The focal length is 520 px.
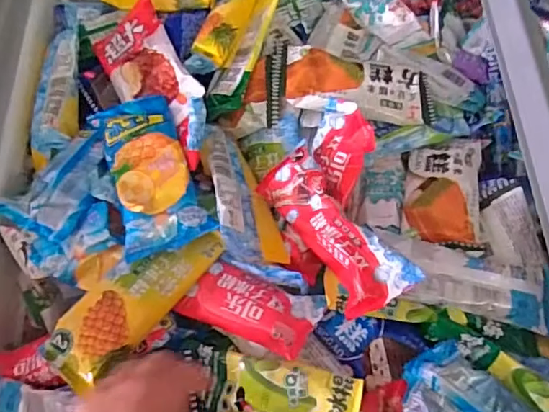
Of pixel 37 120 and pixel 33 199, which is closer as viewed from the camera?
pixel 33 199

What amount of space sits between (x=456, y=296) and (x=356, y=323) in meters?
0.09

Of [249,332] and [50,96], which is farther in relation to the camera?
[50,96]

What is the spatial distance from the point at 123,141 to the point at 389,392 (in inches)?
14.30

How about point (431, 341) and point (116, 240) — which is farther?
point (116, 240)

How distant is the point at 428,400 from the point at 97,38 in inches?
23.04

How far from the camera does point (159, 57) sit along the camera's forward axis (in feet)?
1.96

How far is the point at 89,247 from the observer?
1.713ft

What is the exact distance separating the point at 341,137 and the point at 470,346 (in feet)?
0.76

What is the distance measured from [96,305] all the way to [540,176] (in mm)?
428

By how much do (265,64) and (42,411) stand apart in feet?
1.39

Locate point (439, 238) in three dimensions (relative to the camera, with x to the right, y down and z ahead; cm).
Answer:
(15.8, 3.1, 49.7)

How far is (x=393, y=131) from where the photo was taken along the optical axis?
57.0 cm

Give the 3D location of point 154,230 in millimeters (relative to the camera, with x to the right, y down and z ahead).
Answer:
(-115, 23, 496)

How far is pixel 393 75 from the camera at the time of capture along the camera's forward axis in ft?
1.86

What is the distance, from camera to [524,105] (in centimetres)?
51.5

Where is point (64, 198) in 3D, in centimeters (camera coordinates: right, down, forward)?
(-21.4, -0.8, 52.9)

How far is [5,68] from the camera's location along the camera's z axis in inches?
24.17

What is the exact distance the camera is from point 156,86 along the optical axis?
0.59 m

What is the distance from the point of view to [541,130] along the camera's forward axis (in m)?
0.49

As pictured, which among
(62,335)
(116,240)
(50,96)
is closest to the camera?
(62,335)

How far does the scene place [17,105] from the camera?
2.016 feet

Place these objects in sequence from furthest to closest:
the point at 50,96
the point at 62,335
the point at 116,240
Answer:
1. the point at 50,96
2. the point at 116,240
3. the point at 62,335
